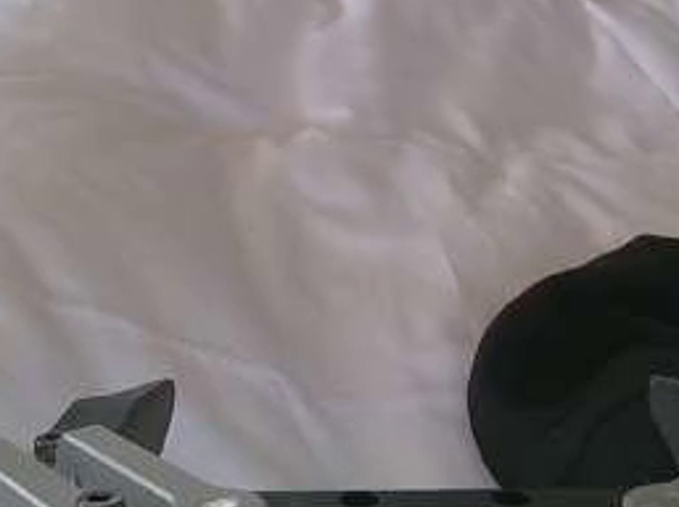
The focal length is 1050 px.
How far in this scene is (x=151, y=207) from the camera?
1.363 ft

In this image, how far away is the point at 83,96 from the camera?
1.605ft

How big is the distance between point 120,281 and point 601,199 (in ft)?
0.854

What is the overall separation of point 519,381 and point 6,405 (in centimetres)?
16.3

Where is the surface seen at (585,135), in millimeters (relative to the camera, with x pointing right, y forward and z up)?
(147, 616, 71)

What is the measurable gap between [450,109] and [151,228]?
0.861 ft

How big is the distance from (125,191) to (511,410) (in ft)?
0.577

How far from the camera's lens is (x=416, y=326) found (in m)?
0.410

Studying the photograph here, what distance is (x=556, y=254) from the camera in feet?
1.524

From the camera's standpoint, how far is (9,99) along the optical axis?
1.501 feet

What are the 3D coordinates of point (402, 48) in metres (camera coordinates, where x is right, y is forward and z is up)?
(0.041, 0.668, 0.134)

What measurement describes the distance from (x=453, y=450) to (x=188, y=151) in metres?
0.210

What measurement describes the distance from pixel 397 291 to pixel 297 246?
0.049 m

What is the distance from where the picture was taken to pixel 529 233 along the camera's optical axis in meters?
0.478

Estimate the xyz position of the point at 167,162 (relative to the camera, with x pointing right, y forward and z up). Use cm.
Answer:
(-7.6, 46.3, 4.1)

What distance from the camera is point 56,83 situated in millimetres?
495

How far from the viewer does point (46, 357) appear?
1.025 ft

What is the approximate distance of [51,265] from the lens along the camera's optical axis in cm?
35.0
